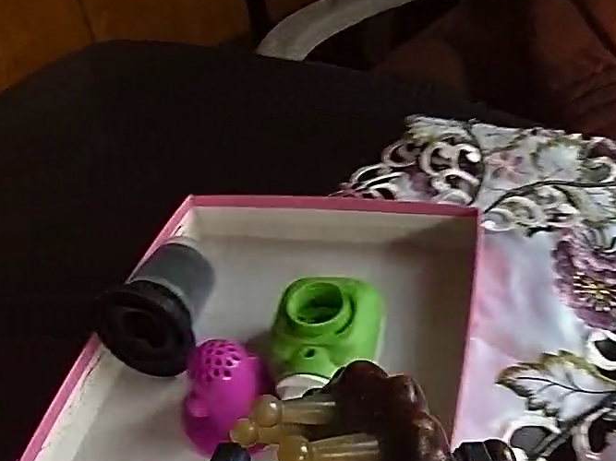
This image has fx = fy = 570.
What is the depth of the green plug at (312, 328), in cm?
26.2
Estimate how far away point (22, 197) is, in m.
0.464
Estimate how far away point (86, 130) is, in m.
0.534
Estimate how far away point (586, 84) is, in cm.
53.0
